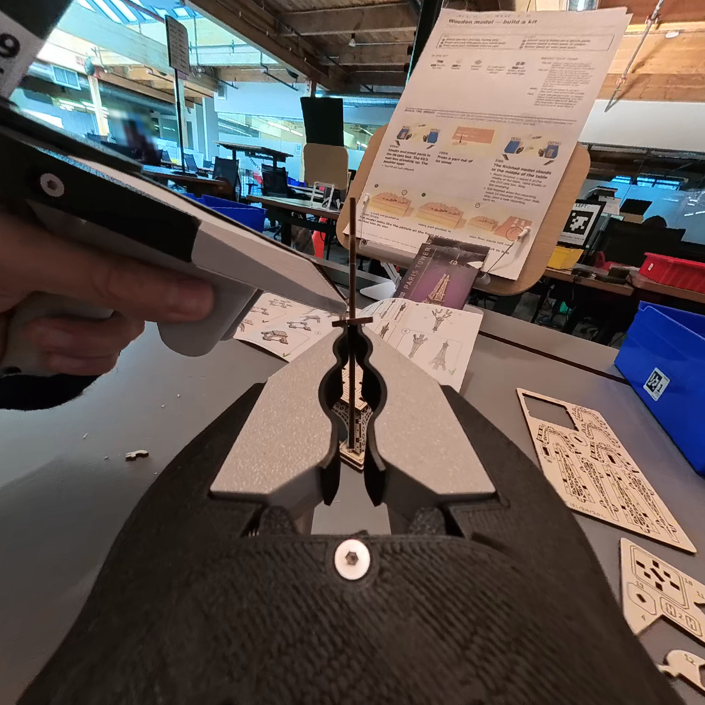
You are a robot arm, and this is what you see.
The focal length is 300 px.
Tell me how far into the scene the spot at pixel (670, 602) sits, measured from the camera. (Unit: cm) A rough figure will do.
17

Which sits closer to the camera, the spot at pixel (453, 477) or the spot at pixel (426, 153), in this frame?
spot at pixel (453, 477)

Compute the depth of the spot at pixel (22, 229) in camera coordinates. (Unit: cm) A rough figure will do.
10

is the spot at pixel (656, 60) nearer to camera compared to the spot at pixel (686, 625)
no

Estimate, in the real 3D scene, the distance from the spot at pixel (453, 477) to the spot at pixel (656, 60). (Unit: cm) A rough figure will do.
724

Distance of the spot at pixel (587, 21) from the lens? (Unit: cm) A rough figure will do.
45

